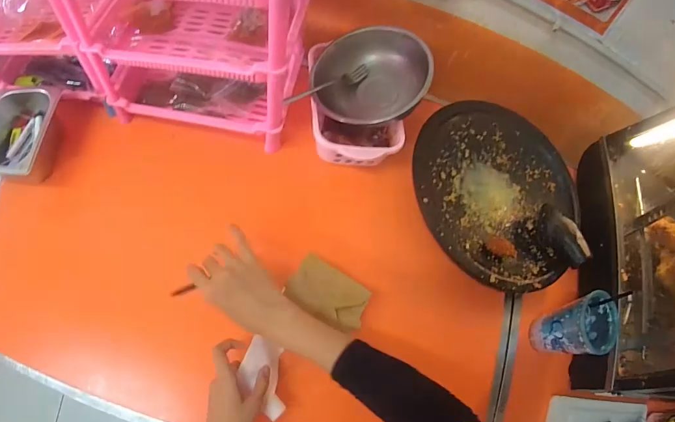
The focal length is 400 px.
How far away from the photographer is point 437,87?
800 millimetres

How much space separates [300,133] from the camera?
2.204ft

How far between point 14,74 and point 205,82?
42.6 cm

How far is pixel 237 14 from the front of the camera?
547 millimetres

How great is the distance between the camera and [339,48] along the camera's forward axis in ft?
2.118

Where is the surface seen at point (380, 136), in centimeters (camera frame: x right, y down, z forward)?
(7.8, -12.9, 68.6)

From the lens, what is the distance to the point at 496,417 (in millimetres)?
562

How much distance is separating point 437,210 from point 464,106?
0.236 meters

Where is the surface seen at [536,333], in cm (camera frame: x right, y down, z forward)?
(35.7, 19.9, 60.9)

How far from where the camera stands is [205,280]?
443mm

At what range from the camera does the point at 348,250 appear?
633 mm

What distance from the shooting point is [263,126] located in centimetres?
60.0

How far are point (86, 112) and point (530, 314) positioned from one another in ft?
2.963

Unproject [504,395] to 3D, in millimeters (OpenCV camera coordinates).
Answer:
(295, 294, 580)

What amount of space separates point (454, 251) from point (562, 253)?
22.8cm

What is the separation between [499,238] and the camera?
2.068ft
